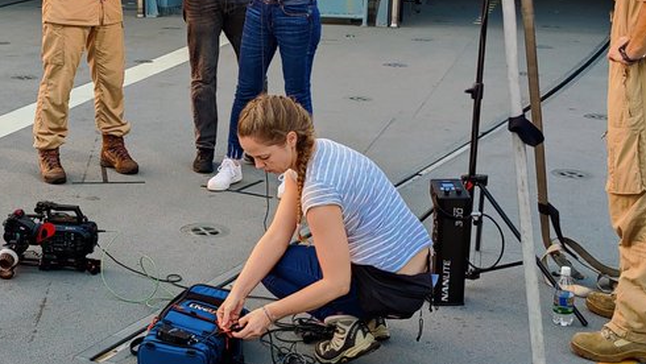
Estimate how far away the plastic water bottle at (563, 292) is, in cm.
424.2
